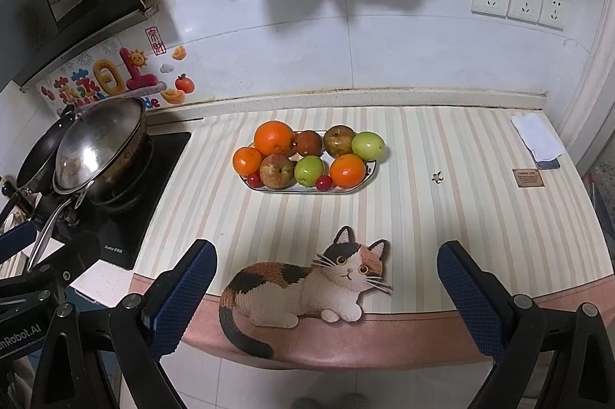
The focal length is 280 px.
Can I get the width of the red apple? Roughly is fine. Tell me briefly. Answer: The true width of the red apple is 6 centimeters.
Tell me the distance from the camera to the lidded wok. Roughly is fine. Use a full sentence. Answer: Along the camera's viewing axis, the lidded wok is 45 centimeters out.
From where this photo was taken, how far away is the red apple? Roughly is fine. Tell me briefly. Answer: The red apple is at a depth of 49 centimeters.
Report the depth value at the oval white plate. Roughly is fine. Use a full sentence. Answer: From the look of it, the oval white plate is 51 centimeters from the camera.
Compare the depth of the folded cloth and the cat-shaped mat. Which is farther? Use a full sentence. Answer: Of the folded cloth and the cat-shaped mat, the one with the larger depth is the folded cloth.
